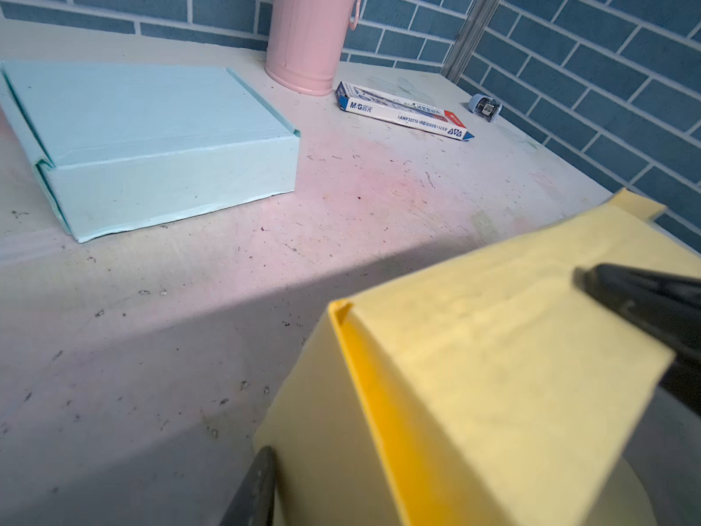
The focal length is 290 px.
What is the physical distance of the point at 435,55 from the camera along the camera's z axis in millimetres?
724

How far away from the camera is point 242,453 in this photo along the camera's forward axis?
11.5cm

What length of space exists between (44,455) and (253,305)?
0.330ft

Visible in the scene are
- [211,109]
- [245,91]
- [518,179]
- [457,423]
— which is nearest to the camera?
[457,423]

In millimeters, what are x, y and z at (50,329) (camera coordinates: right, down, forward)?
(-136, 28, 116)

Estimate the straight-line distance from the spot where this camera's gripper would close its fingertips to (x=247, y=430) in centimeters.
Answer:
4.7

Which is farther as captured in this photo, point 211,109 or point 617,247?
point 211,109

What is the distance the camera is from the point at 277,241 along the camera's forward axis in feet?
0.661

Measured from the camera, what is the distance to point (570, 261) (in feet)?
0.328

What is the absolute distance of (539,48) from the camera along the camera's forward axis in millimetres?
663

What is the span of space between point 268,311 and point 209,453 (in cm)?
7.2

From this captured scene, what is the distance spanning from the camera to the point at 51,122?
140 mm

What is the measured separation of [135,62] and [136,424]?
34.5 centimetres

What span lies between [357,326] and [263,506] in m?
0.049

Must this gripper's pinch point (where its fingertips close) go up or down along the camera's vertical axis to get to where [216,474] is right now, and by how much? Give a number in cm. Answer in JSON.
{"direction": "down", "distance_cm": 2.1}

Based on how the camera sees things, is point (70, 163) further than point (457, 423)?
Yes

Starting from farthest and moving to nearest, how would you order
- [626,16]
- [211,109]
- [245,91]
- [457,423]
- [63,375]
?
[626,16], [245,91], [211,109], [63,375], [457,423]

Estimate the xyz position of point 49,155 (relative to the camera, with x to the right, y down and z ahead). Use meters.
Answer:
(-0.143, -0.048, 0.127)

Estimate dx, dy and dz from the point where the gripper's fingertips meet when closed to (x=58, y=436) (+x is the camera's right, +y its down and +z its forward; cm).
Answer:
(-9.9, 0.3, 0.6)

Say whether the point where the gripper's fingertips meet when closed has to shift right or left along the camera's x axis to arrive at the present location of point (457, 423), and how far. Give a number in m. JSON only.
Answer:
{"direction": "right", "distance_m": 0.029}

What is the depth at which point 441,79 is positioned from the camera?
0.695 meters

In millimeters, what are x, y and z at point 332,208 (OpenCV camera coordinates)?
(-17, -41, 250)

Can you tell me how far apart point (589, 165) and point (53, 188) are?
0.791 m

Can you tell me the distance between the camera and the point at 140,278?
14.7 cm

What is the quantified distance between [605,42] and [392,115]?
17.67 inches

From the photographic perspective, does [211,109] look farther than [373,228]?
No

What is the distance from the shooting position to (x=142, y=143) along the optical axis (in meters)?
0.154
